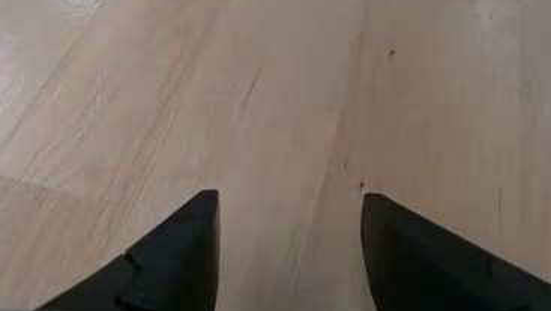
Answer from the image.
Which is at less depth: the spot at pixel [523, 44] or the spot at pixel [403, 281]?
Answer:
spot at pixel [403, 281]
I'd like the distance from the camera to the spot at pixel [428, 211]. Measure in mm.
Answer:
120
which is deeper the spot at pixel [469, 239] or the spot at pixel [487, 53]
Answer:
spot at pixel [487, 53]
Tell me the distance between the spot at pixel [505, 236] and the spot at pixel [403, 281]. Measure in mm.
Answer:
41
So how far away from us is the spot at pixel [505, 236] in this picture, in mm?
Answer:
115
Distance of the spot at pixel [530, 75] from the lens, in mm?
Answer:
140
